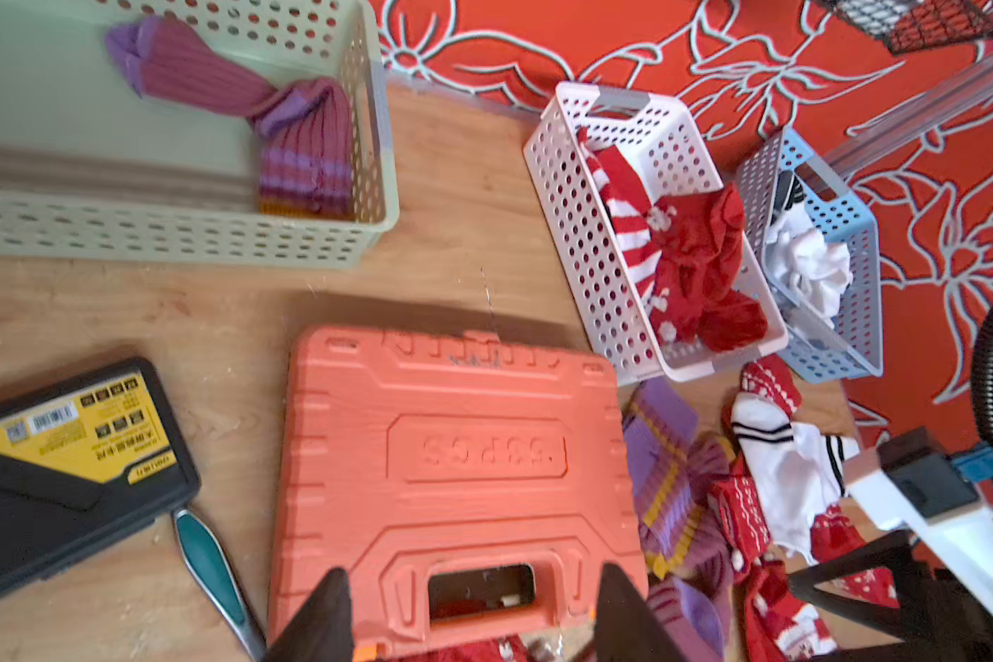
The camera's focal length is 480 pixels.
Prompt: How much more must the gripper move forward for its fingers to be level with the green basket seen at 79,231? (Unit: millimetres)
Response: 212

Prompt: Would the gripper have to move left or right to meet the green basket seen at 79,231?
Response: left

